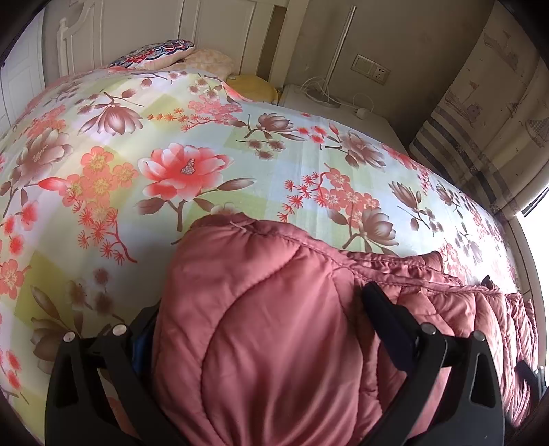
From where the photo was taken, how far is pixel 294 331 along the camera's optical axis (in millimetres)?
86

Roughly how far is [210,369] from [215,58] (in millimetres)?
932

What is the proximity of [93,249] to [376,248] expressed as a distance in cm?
23.6

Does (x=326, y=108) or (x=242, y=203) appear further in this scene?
(x=326, y=108)

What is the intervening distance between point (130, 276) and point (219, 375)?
0.093 m

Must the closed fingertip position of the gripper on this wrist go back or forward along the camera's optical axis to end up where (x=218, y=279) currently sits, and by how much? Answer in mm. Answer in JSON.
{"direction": "back", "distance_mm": 40}

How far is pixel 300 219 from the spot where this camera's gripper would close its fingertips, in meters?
0.064

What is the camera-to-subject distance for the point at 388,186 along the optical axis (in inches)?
9.39

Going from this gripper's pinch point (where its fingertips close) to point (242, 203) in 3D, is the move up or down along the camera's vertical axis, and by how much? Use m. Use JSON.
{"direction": "up", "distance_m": 0.052}

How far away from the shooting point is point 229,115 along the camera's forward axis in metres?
0.245

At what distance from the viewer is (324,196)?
0.198 meters

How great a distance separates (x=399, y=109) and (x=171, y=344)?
116.9 centimetres

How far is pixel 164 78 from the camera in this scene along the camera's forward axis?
204 millimetres

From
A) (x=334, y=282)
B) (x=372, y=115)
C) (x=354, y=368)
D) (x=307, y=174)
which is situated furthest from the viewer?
(x=372, y=115)

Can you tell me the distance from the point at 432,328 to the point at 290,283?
2.76 inches

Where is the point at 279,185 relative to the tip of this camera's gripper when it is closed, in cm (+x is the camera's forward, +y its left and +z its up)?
(6.2, -0.5, 7.1)

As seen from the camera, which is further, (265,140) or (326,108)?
(326,108)

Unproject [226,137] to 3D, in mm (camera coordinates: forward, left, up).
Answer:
(216, 52, 96)

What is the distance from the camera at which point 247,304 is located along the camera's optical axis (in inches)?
3.48

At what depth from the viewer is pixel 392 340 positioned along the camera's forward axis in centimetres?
7.1

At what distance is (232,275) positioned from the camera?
0.093 metres

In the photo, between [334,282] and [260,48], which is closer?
[334,282]

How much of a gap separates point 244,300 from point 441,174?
2.951ft

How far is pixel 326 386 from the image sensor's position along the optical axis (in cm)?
7.1

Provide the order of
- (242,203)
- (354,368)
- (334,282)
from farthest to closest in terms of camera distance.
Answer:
(242,203)
(334,282)
(354,368)

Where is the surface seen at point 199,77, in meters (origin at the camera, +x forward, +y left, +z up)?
(0.243, 0.109, 0.217)

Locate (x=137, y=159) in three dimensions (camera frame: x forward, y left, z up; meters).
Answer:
(0.159, 0.127, 0.061)
